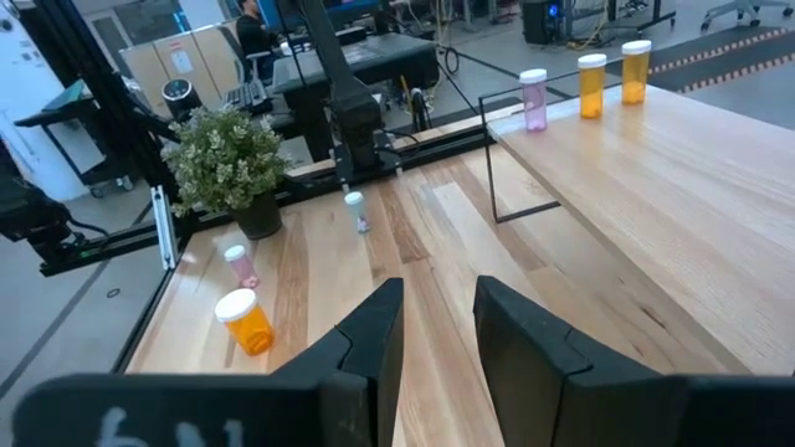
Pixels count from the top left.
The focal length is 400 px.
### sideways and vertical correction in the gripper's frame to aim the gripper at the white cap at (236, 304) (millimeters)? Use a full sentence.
To line the gripper up with the white cap at (236, 304) in its own frame, it should move 194 mm to the left and 180 mm down.

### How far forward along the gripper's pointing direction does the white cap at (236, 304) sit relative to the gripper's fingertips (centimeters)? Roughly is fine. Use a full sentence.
To be level with the white cap at (236, 304), the gripper must still advance 28 cm.

